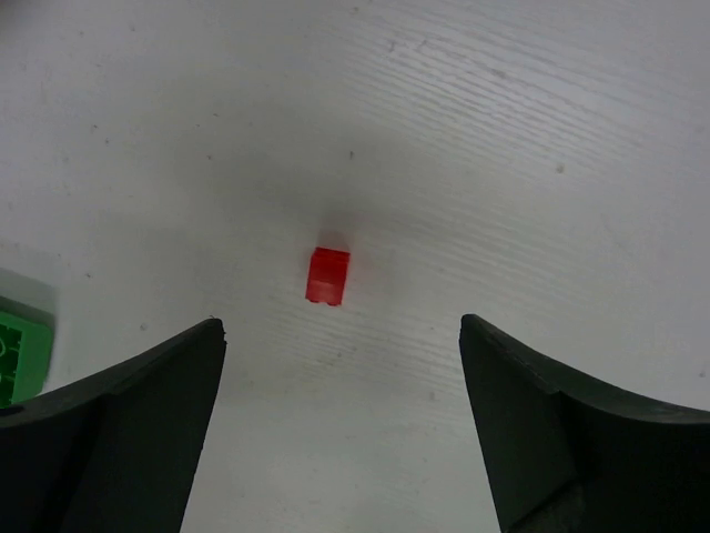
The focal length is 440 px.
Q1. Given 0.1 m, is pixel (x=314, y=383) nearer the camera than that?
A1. no

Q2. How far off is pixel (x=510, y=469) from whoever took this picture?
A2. Its depth is about 0.101 m.

